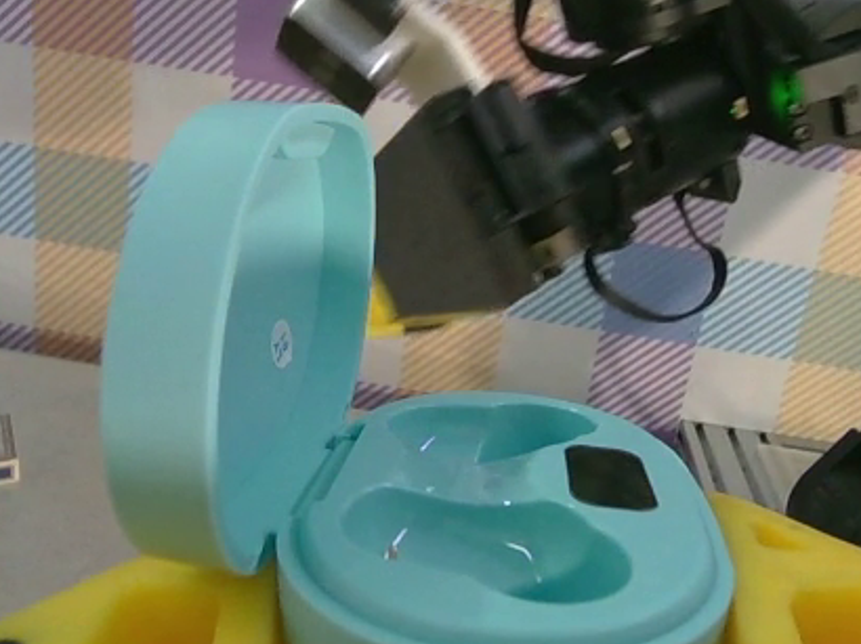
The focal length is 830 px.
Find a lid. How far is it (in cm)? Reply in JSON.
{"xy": [238, 412], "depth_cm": 8.4}
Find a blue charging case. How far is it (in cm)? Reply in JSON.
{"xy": [502, 563], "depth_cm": 7.8}
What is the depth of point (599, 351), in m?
0.76
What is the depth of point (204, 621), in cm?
7.6
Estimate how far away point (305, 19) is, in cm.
27.7
